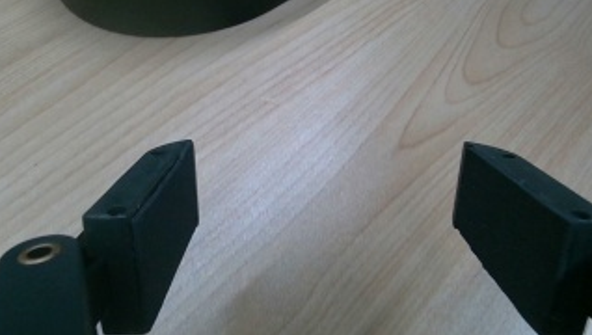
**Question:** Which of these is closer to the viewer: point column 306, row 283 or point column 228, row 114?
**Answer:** point column 306, row 283

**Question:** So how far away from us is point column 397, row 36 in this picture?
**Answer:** 18.4 cm

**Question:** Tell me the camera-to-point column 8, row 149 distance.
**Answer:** 15.2 cm

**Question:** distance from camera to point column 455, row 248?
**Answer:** 13.2 cm

